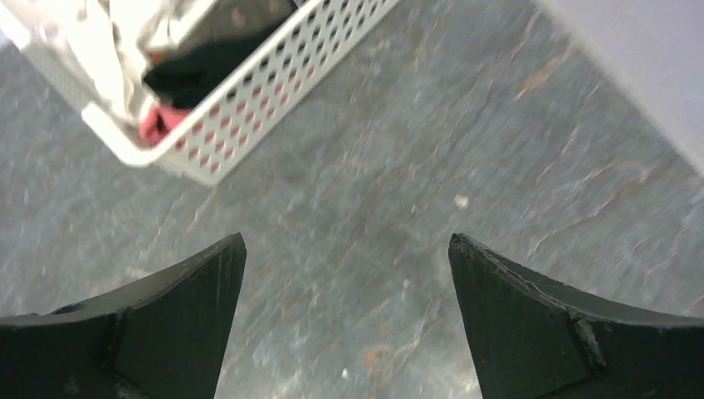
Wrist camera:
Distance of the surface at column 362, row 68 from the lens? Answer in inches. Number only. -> 11.8
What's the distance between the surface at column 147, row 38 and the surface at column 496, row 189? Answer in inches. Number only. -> 10.2
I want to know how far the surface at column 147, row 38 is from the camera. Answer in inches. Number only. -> 9.2
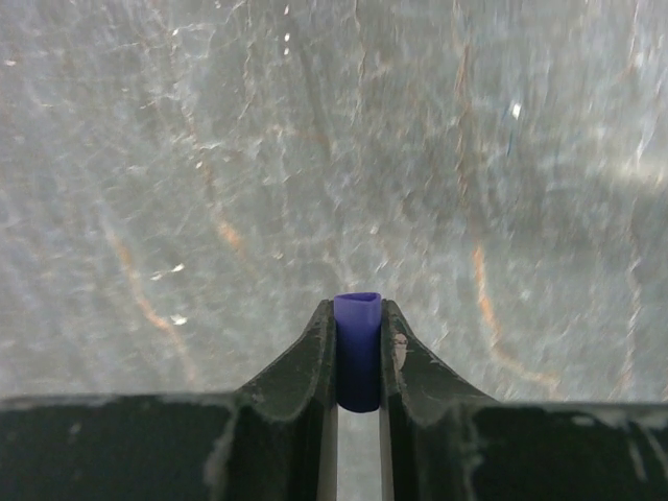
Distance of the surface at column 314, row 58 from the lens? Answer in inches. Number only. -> 10.0
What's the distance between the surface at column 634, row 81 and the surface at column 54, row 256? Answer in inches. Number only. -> 16.6
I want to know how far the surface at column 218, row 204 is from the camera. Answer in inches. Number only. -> 12.3
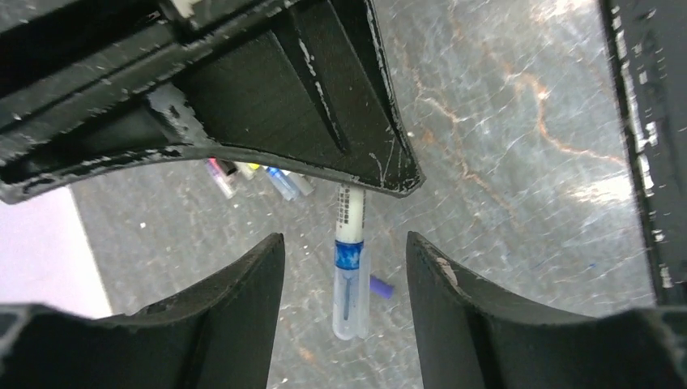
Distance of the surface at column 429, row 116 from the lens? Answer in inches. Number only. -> 11.8
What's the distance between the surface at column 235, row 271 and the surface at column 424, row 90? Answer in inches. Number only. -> 9.7
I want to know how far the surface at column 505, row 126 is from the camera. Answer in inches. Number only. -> 10.9
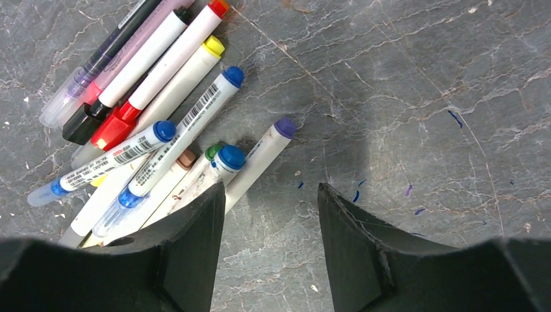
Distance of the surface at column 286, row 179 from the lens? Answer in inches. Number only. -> 6.4
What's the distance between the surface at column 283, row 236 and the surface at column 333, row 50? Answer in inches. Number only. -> 4.3
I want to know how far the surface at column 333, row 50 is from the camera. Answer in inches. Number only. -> 5.7
